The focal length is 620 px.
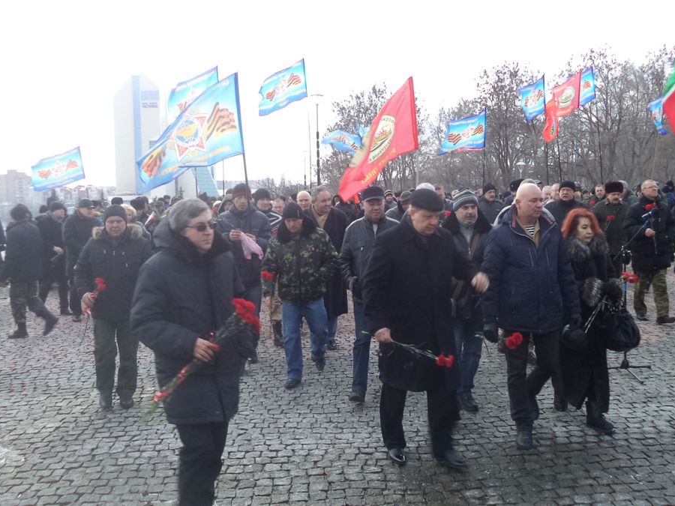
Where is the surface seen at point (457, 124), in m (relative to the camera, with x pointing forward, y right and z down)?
(17.77, 3.46, -3.71)

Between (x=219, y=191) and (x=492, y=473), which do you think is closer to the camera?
(x=492, y=473)

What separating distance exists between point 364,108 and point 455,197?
82.4 feet

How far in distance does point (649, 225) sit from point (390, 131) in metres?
4.76

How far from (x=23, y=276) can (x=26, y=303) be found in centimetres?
43

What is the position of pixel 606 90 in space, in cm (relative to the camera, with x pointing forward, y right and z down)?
(3181, 1390, -841)

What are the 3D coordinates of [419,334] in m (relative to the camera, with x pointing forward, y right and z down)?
(4.51, 0.60, 0.60)

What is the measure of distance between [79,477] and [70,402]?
6.79 feet

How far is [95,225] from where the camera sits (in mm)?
10057

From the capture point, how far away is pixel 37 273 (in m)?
10.1

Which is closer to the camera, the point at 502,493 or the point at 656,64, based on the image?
the point at 502,493

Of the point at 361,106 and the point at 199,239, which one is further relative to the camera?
the point at 361,106

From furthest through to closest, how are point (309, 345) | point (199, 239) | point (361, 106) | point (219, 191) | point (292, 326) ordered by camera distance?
1. point (219, 191)
2. point (361, 106)
3. point (309, 345)
4. point (292, 326)
5. point (199, 239)

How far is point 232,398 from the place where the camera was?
3.64m

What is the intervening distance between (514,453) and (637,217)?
595cm

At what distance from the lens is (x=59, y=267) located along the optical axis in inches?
451

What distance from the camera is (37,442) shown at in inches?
214

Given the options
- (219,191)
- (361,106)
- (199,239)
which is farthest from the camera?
(219,191)

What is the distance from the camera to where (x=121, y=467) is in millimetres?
4828

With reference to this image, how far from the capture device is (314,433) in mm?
5376

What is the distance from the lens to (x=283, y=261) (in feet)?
22.6

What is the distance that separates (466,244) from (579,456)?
2176mm

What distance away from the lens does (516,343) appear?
4.85 m
